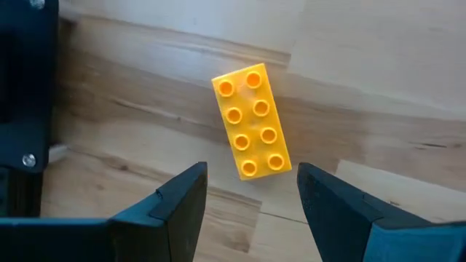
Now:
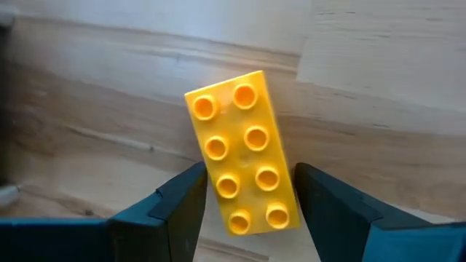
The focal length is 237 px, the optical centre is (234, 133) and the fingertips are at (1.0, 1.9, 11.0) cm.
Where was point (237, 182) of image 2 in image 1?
[248, 138]
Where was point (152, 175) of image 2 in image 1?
[178, 139]
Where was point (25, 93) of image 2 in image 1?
[82, 73]
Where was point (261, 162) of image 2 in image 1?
[264, 124]
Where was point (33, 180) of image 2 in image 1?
[80, 141]
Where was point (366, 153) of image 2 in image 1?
[333, 125]
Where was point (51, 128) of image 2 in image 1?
[100, 100]
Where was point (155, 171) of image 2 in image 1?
[180, 135]
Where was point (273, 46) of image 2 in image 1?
[270, 47]
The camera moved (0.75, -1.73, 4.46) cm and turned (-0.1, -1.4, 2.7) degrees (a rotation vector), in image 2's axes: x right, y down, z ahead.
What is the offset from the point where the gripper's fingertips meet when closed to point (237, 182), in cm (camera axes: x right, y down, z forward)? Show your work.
Match in image 1: (248, 138)
Lens distortion: small
With the camera's turn undone = (248, 138) rotated by (0.1, 1.4, -2.7) degrees = (254, 137)
Disparity in y = 137 - 182 = -45 px
Pixels from centre = 137 - 133 = 4 px
Depth = (focal length * move down - pixels from centre * move ahead) / disparity = (237 * (-1.73) - 4 * 4.46) / (-45) = (-410.01 - 17.84) / (-45) = -427.85 / (-45) = 9.5 cm
Right of the camera = (x - centre x) * depth / focal length = (237 - 234) * 9.5 / 237 = 0.1 cm
Down from the camera = (y - centre y) * depth / focal length = (182 - 133) * 9.5 / 237 = 2.0 cm
Offset = (right, down, depth) - fingertips = (0.1, 2.0, 9.5) - (1.0, 1.9, 11.0) = (-0.9, 0.1, -1.5) cm
Between the fingers? yes
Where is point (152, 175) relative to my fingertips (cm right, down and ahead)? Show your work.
Match in image 1: (178, 139)
Lens distortion: small
With the camera's turn undone = (178, 139) rotated by (0.1, 1.4, -2.7) degrees = (184, 141)
Disparity in y = 141 - 175 = -34 px
Pixels from centre = 141 - 133 = 8 px
Depth = (focal length * move down - pixels from centre * move ahead) / disparity = (237 * (-1.73) - 8 * 4.46) / (-34) = (-410.01 - 35.68) / (-34) = -445.69 / (-34) = 13.1 cm
Right of the camera = (x - centre x) * depth / focal length = (152 - 234) * 13.1 / 237 = -4.5 cm
Down from the camera = (y - centre y) * depth / focal length = (175 - 133) * 13.1 / 237 = 2.3 cm
Offset = (right, down, depth) - fingertips = (-4.5, 2.3, 13.1) - (1.0, 1.9, 11.0) = (-5.5, 0.4, 2.1) cm
Between the fingers? no
